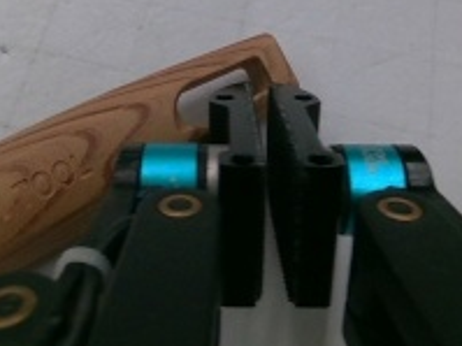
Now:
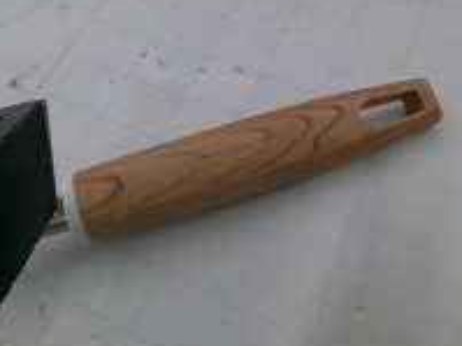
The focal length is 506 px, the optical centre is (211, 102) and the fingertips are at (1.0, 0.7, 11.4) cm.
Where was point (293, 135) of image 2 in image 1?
[68, 168]
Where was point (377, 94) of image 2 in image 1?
[200, 71]
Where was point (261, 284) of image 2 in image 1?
out of view
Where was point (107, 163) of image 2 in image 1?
out of view
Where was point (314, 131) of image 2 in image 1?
[103, 153]
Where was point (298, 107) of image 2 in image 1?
[77, 114]
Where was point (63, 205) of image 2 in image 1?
out of view
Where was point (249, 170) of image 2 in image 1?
out of view
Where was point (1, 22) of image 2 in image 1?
out of view
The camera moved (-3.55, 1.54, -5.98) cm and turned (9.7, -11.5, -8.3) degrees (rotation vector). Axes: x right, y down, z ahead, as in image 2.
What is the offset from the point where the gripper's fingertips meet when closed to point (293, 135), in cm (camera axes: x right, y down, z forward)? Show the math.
Match in image 1: (68, 168)
Lens distortion: small
Without the rotation = (68, 168) rotated by (-9.7, 11.5, 8.3) degrees = (156, 239)
Disparity in x = 156 − 293 = -137 px
Pixels from centre = 156 − 211 = -55 px
Depth = (focal length × move right − pixels from centre × move ahead) / disparity = (506 × (-3.55) − (-55) × (-5.98)) / (-137) = (-1796.3 − 328.9) / (-137) = -2125.2 / (-137) = 15.5 cm
Right of the camera = (x − centre x) × depth / focal length = (293 − 211) × 15.5 / 506 = 2.5 cm
Down from the camera = (y − centre y) × depth / focal length = (135 − 102) × 15.5 / 506 = 1.0 cm
Offset = (right, down, depth) − fingertips = (2.5, 1.0, 15.5) − (1.0, 0.7, 11.4) = (1.5, 0.3, 4.1) cm
Between the fingers? no
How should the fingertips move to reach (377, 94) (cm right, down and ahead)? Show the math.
Match in image 1: (200, 71)
Lens distortion: small
Without the rotation = (200, 71) rotated by (-9.7, 11.5, 8.3) degrees = (301, 163)
Disparity in x = 301 − 377 = -76 px
Pixels from centre = 301 − 211 = 90 px
Depth = (focal length × move right − pixels from centre × move ahead) / disparity = (506 × (-3.55) − 90 × (-5.98)) / (-76) = (-1796.3 − (-538.2)) / (-76) = -1258.1 / (-76) = 16.6 cm
Right of the camera = (x − centre x) × depth / focal length = (377 − 211) × 16.6 / 506 = 5.4 cm
Down from the camera = (y − centre y) × depth / focal length = (94 − 102) × 16.6 / 506 = -0.3 cm
Offset = (right, down, depth) − fingertips = (5.4, -0.3, 16.6) − (1.0, 0.7, 11.4) = (4.4, -1.0, 5.2) cm
Between the fingers? no
